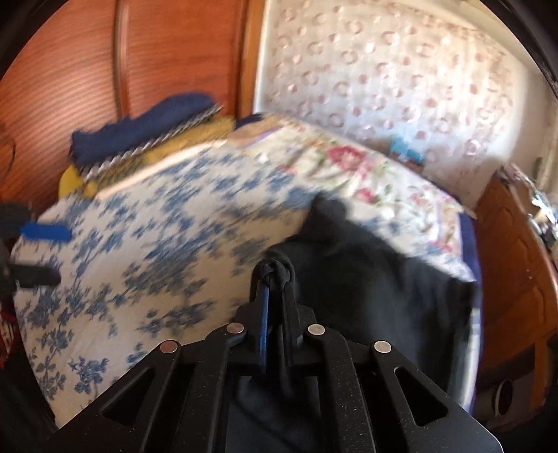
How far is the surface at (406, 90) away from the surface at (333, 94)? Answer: Roughly 67.1 centimeters in a straight line.
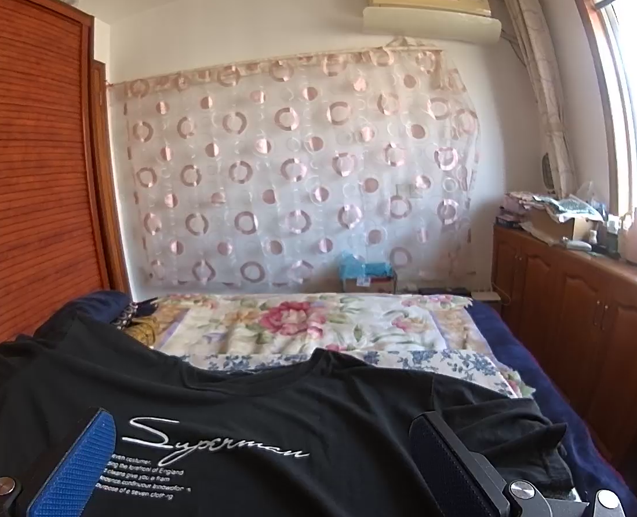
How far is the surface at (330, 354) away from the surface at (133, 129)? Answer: Roughly 226.2 centimeters in a straight line.
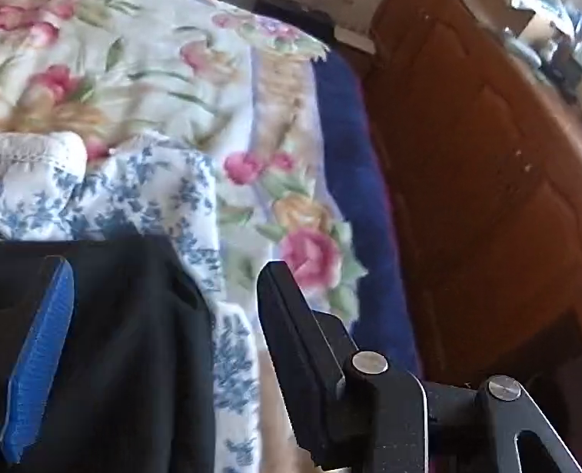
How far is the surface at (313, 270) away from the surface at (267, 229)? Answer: Roughly 9.5 centimeters in a straight line.
